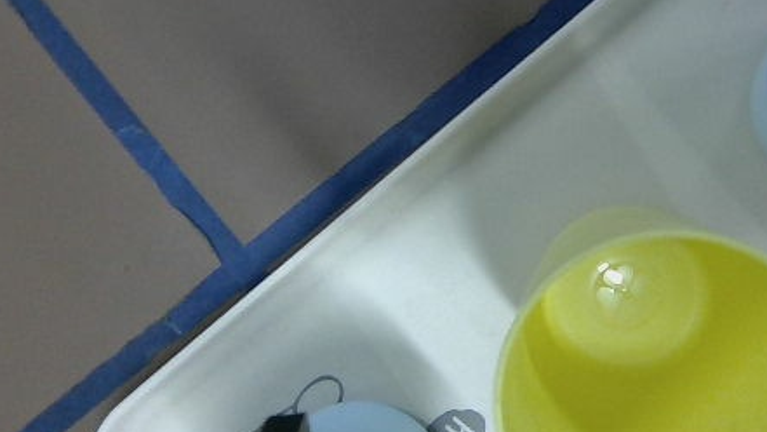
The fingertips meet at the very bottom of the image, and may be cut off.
gripper advance to level with the cup = 63 mm.
the cup L/R of the gripper = Right.
